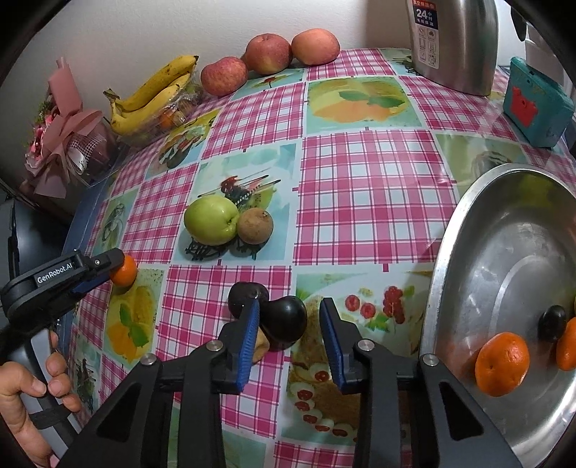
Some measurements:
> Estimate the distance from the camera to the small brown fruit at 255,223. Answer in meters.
0.145 metres
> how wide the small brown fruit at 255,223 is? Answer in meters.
0.025 metres
